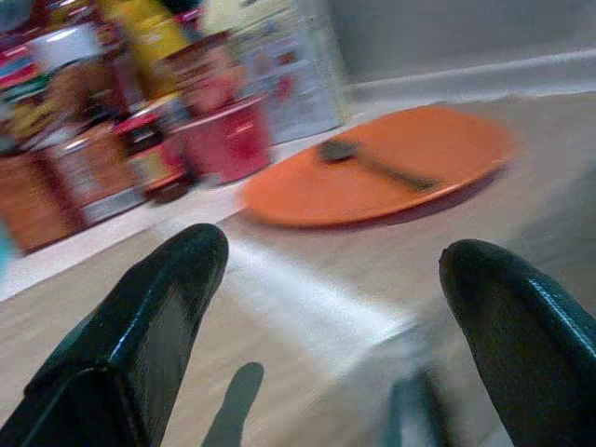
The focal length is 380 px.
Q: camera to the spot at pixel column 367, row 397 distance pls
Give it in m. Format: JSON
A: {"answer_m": 0.158}
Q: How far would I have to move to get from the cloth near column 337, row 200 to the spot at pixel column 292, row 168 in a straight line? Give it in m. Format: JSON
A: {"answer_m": null}
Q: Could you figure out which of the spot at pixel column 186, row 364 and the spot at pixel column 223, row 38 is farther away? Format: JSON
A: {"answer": "spot at pixel column 223, row 38"}
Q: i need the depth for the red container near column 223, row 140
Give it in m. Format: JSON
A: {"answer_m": 0.425}
